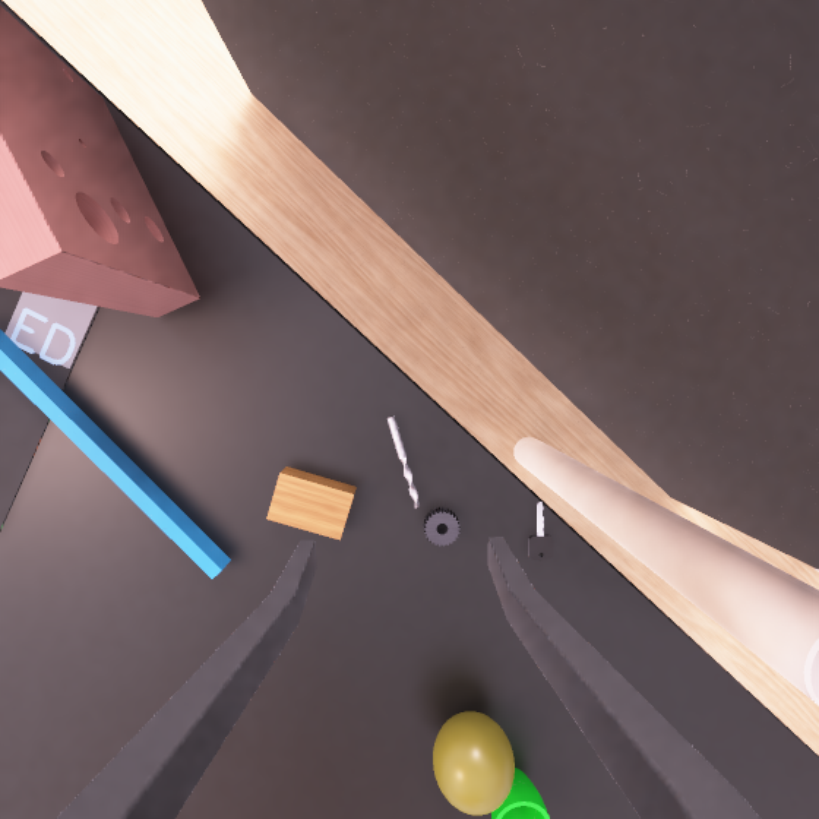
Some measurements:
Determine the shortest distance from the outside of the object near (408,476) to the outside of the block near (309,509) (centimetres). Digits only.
4.1
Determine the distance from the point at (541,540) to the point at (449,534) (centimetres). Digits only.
8.1
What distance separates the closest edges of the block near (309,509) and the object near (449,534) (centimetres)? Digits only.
6.3
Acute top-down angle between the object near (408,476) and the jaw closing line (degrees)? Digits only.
74
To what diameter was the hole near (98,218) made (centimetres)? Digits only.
2.9
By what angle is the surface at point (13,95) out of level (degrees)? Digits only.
90
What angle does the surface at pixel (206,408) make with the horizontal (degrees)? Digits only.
0
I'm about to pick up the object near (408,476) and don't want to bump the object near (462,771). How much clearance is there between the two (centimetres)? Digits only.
17.9
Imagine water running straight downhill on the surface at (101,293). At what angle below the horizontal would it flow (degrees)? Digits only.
90
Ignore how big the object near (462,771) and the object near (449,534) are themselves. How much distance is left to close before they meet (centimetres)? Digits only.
14.4
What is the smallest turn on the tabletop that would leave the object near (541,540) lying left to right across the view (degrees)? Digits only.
88
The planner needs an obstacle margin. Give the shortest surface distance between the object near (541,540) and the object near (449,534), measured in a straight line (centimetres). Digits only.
6.2
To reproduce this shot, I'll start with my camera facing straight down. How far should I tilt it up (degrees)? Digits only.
6
